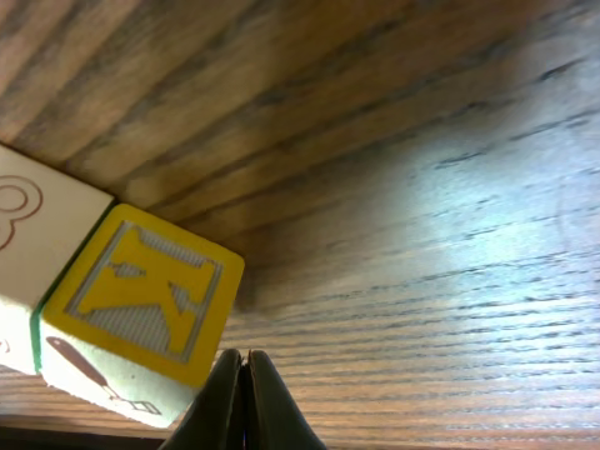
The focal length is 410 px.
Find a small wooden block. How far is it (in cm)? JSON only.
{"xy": [139, 304], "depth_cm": 7.6}
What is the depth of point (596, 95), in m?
0.050
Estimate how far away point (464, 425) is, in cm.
11.6
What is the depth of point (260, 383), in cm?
7.4
